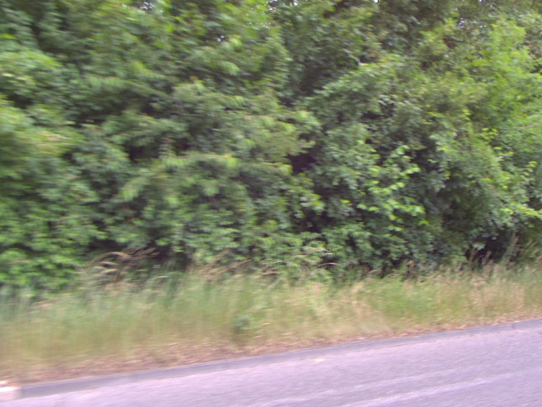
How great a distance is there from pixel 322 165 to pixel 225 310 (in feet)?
10.2

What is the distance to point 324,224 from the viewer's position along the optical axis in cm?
821

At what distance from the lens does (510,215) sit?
9.71 metres

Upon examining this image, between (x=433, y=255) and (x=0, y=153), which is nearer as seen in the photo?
(x=0, y=153)

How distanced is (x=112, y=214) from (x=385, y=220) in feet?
15.9

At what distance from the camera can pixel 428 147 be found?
897 cm

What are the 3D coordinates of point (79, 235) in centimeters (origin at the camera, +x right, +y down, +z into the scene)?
(-228, 36, 573)

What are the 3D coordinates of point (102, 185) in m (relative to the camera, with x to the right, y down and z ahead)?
(-2.06, -0.22, 5.94)

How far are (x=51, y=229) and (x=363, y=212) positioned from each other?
491 centimetres

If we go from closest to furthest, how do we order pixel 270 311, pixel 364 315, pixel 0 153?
pixel 0 153 → pixel 270 311 → pixel 364 315

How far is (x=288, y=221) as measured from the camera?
823 cm

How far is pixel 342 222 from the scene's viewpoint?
26.2ft

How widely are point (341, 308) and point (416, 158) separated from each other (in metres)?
3.26

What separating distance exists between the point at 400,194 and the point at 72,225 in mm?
5396

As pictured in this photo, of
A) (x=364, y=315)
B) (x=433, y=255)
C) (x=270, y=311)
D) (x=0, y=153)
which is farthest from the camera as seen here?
(x=433, y=255)

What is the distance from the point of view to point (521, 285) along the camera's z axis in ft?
27.9

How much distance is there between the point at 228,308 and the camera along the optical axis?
5.53 meters

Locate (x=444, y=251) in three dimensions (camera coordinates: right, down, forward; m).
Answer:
(3.20, 0.85, 9.43)

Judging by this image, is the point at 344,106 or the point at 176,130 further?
the point at 344,106

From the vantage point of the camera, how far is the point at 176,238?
5.84 m

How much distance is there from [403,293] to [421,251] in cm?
195

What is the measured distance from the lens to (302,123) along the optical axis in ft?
24.3

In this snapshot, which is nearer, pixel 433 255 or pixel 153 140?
pixel 153 140
